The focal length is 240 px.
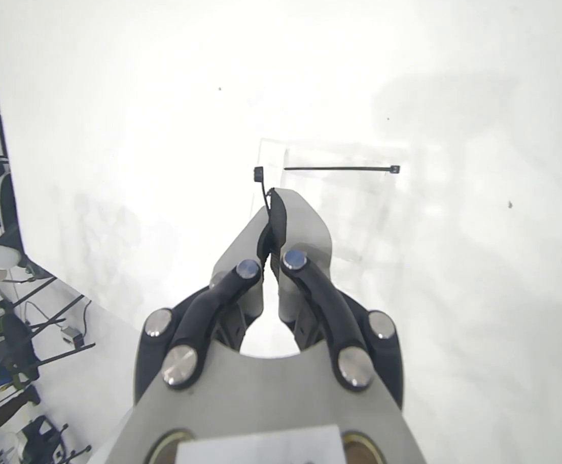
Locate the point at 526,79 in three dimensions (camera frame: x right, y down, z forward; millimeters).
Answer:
(141, -88, 125)

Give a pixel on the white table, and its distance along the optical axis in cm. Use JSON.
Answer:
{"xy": [149, 53], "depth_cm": 22.9}

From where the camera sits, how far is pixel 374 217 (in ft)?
0.599

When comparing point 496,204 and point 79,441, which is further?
point 79,441

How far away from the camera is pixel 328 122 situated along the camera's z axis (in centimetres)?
17.5

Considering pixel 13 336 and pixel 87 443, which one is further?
pixel 87 443

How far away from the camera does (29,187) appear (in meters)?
0.438

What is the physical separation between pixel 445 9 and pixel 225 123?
0.179 m

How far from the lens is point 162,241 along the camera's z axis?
0.993ft

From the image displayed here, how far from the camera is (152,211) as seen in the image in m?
0.296

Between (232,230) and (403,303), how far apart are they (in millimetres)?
170

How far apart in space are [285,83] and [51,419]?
5373 mm

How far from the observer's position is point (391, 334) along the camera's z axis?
0.231 ft

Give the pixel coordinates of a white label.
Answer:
(262, 460)

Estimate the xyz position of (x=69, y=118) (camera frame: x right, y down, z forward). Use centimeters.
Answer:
(-32.7, -17.8, 32.4)

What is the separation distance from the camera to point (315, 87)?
171 millimetres

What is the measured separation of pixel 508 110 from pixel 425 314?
14.8 cm

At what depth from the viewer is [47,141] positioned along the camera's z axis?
36.6cm

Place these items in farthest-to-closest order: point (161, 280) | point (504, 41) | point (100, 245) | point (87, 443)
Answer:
point (87, 443) > point (100, 245) > point (161, 280) > point (504, 41)
